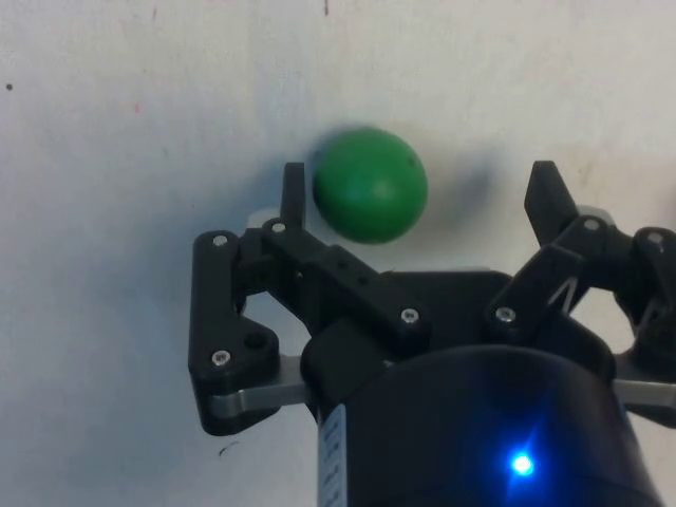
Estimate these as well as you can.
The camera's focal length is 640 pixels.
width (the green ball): 1.7 in
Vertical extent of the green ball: 1.6 in
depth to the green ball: 8.9 in
